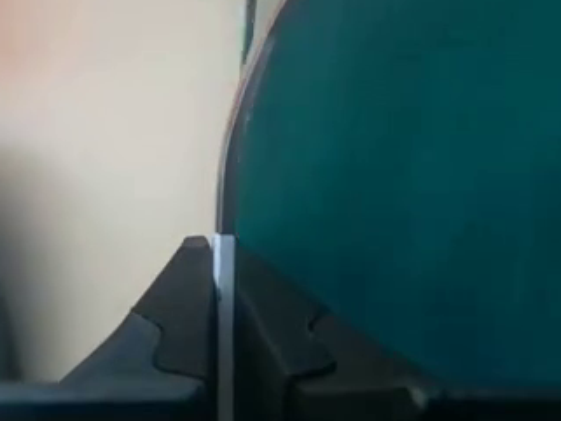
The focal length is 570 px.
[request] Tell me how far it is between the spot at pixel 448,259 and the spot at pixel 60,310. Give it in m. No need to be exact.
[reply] 0.11
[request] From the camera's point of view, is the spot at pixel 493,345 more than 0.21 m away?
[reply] No.
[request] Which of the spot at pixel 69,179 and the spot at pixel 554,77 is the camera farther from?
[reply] spot at pixel 69,179
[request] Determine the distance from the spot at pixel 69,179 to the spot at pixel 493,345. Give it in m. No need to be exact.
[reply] 0.12
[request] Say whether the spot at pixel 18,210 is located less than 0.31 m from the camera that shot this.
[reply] Yes.
